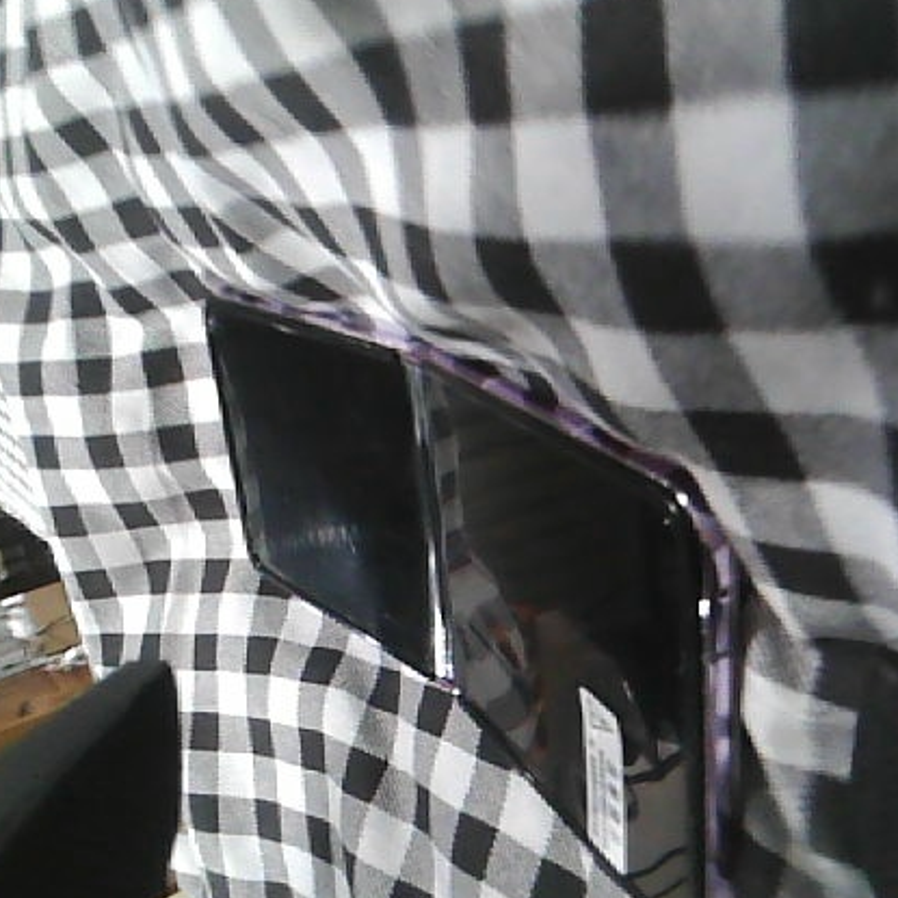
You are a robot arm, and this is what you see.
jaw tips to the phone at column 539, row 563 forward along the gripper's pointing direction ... 6 cm
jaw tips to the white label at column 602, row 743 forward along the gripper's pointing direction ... 4 cm
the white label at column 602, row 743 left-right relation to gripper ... right
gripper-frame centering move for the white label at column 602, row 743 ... right: 1 cm, down: 3 cm
